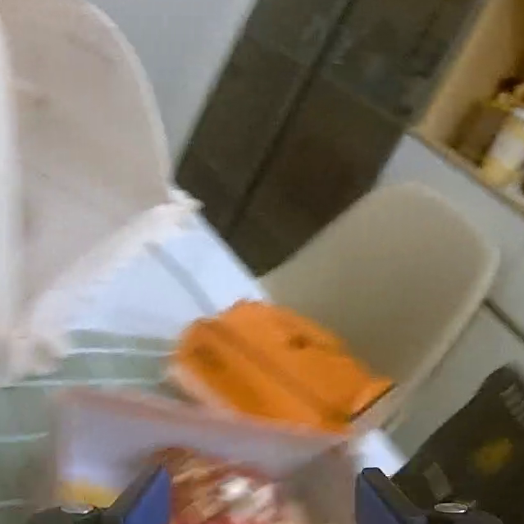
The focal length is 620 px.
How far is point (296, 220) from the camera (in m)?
1.683
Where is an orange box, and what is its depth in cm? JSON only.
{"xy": [276, 358], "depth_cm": 44.8}
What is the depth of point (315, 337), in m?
0.466
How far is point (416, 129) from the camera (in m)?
1.362
